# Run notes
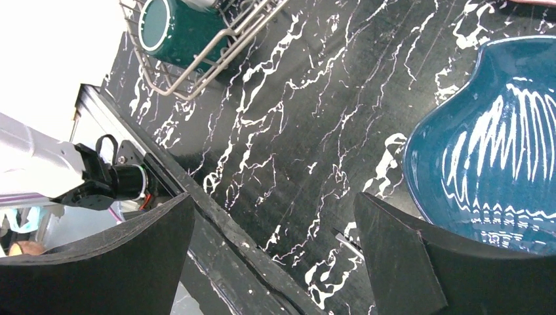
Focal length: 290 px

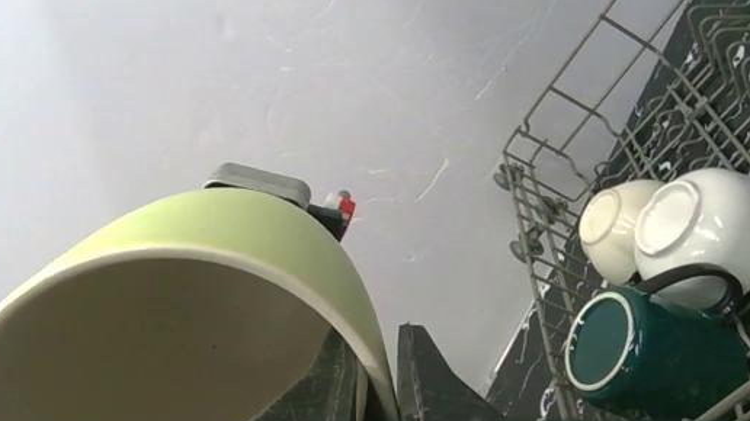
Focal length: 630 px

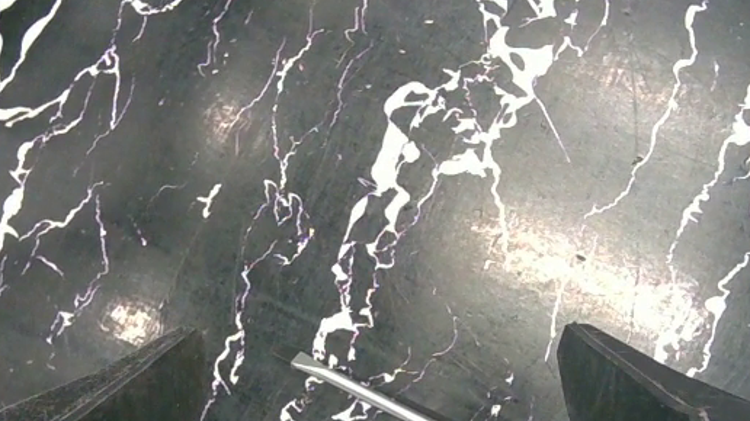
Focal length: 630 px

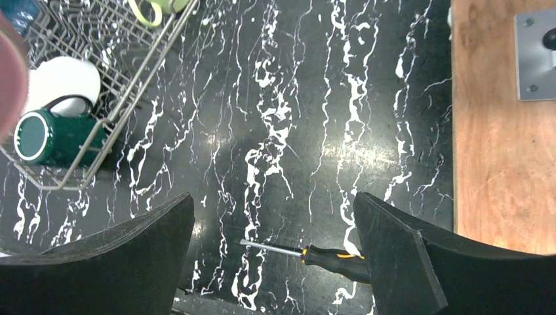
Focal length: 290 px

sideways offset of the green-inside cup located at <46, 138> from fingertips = 0.315 m to the left
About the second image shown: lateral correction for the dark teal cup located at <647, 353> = 0.166 m to the right
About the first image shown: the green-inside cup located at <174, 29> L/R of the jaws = left
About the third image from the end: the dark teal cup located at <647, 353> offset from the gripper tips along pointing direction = 0.118 m
